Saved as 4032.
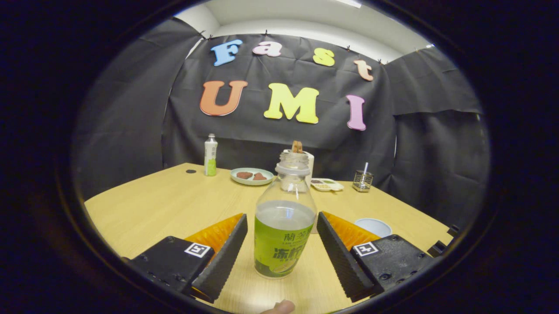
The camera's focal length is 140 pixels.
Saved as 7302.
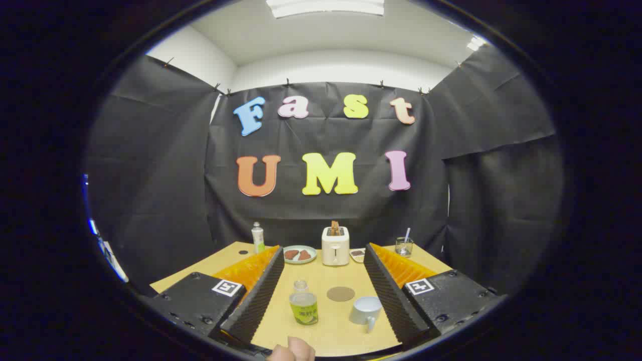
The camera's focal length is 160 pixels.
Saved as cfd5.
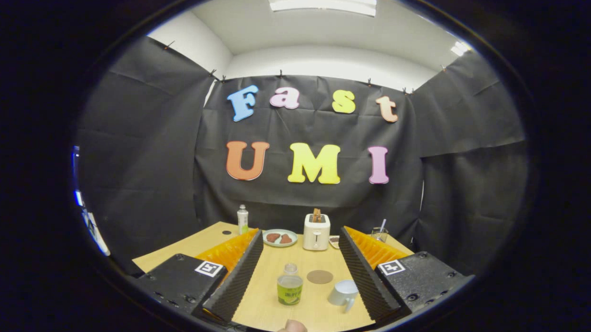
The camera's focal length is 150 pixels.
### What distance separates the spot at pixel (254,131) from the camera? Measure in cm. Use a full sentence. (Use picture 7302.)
Relative to the camera, the spot at pixel (254,131) sits at a depth of 101.7 cm.

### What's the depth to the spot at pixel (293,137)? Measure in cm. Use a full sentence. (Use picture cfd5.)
Seen from the camera, the spot at pixel (293,137) lies at a depth of 103.0 cm.

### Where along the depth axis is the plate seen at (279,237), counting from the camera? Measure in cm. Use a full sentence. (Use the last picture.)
By my estimate, the plate seen at (279,237) is 73.9 cm from the camera.

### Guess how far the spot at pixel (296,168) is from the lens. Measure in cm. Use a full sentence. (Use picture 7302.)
Relative to the camera, the spot at pixel (296,168) sits at a depth of 99.0 cm.

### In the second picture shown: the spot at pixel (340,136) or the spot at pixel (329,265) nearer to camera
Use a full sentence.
Between the spot at pixel (340,136) and the spot at pixel (329,265), the one closer to the camera is the spot at pixel (329,265).

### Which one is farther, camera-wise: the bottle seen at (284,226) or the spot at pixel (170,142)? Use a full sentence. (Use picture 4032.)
Between the bottle seen at (284,226) and the spot at pixel (170,142), the more distant from the lens is the spot at pixel (170,142).

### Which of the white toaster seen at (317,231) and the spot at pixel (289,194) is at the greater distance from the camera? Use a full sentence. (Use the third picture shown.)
Comparing how far the white toaster seen at (317,231) and the spot at pixel (289,194) are from the camera, the farther is the spot at pixel (289,194).

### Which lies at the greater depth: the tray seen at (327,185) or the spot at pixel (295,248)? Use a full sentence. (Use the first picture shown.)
Looking at the tray seen at (327,185) and the spot at pixel (295,248), the one further back is the tray seen at (327,185).

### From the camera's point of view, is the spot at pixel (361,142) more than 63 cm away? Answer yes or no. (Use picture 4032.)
yes

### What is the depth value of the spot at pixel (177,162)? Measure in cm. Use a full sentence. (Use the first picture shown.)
Relative to the camera, the spot at pixel (177,162) sits at a depth of 70.1 cm.

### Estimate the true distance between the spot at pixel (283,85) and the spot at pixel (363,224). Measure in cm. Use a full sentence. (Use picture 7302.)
The vector from the spot at pixel (283,85) to the spot at pixel (363,224) has a length of 136.1 cm.

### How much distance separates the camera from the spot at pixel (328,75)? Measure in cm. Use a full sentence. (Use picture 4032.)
The distance from the camera to the spot at pixel (328,75) comes out to 81.9 cm.

